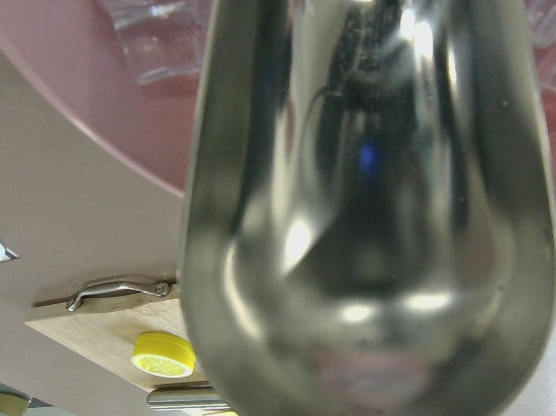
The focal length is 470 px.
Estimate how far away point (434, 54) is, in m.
0.118
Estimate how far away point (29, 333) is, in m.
0.522
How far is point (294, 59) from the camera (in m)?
0.118
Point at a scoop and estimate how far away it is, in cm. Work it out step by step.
Pixel: (369, 266)
Endpoints: (186, 229), (554, 229)
Apparent size = 554 - 186 = 368 px
Actual size ~ 10.1 cm
Depth = focal length * actual size / apparent size = 470 * 10.1 / 368 = 12.9 cm
